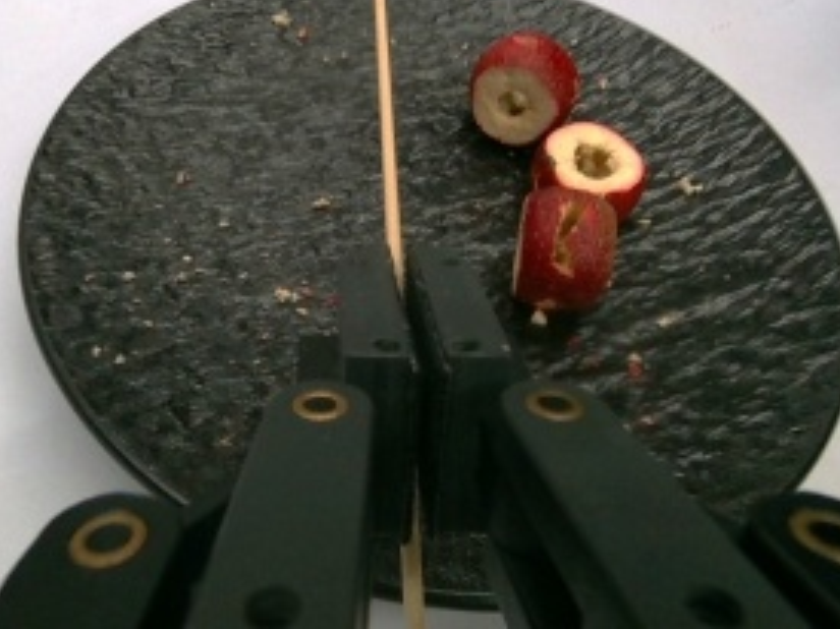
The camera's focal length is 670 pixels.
What's the actual width across the red fruit at <526, 87>?
About 1.2 inches.
How far is the red fruit at <526, 87> from where the picture was taken?
About 7.4 inches.
